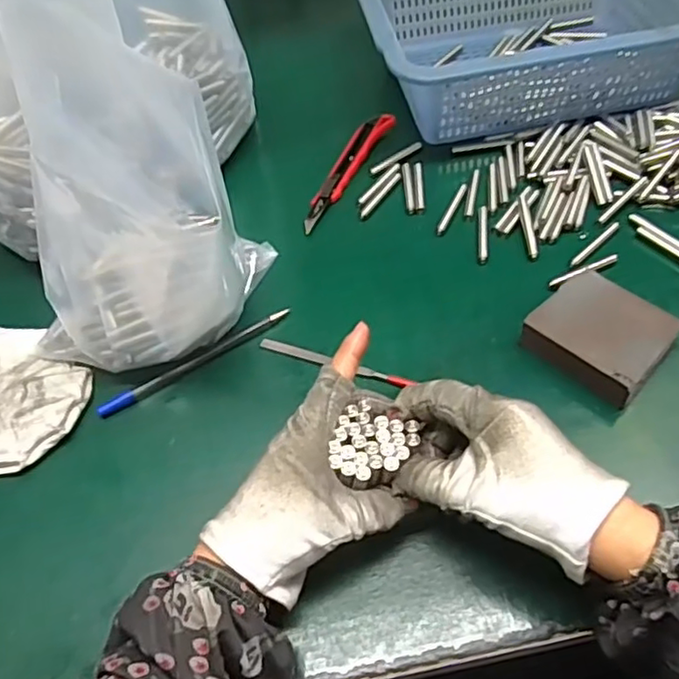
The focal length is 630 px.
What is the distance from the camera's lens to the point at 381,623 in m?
0.336

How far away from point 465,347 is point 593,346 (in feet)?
0.293

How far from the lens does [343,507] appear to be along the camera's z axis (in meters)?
0.322

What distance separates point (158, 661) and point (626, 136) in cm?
51.6

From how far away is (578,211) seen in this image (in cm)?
50.0

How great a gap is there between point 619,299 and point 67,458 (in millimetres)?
374

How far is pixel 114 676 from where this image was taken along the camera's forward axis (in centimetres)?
28.3

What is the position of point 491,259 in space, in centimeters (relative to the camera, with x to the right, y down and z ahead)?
(11.8, -6.2, 48.5)

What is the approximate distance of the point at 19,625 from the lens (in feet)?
1.205

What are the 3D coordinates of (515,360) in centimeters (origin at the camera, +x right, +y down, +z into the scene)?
(12.2, 1.4, 42.9)

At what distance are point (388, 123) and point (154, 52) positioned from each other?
20.8cm

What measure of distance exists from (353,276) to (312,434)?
0.193 meters

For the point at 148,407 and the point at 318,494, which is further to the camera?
the point at 148,407

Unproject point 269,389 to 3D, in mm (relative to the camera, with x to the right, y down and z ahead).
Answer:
(-47, 34, 439)

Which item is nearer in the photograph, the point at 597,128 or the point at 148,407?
the point at 148,407

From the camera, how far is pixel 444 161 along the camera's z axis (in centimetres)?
55.7

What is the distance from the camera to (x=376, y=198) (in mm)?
535

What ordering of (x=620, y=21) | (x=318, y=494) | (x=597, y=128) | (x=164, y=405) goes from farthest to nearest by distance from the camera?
1. (x=620, y=21)
2. (x=597, y=128)
3. (x=164, y=405)
4. (x=318, y=494)

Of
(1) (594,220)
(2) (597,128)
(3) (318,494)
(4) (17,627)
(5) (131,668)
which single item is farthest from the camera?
(2) (597,128)

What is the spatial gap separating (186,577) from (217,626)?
0.030 meters

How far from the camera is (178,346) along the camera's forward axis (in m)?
0.417

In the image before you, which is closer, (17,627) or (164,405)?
(17,627)

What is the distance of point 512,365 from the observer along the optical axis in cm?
42.7
